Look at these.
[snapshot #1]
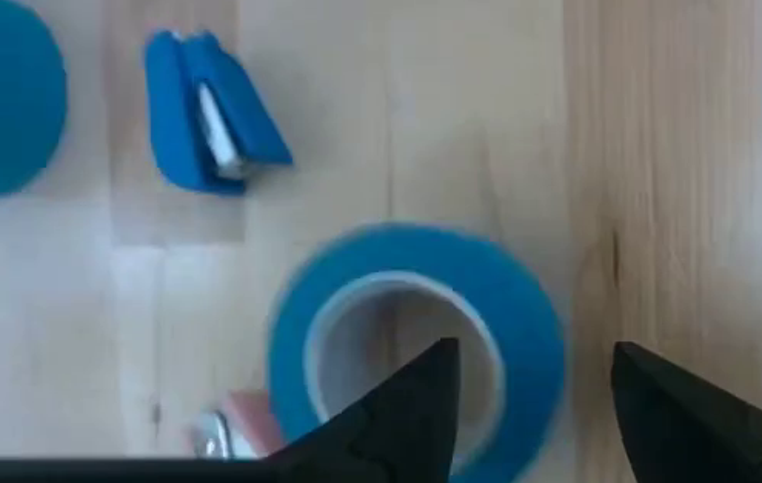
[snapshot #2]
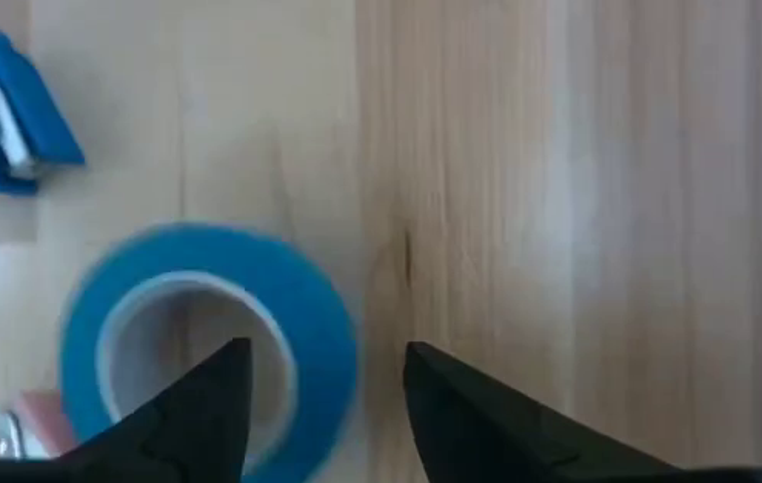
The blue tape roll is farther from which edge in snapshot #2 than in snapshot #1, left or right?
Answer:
right
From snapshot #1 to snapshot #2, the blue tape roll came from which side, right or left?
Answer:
right
